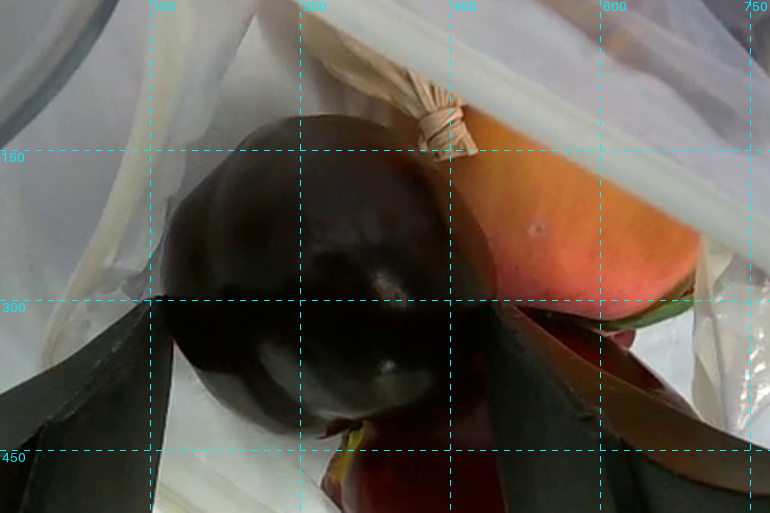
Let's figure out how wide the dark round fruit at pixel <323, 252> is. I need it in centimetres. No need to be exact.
About 6 centimetres

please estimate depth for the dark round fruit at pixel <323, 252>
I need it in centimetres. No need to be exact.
About 13 centimetres

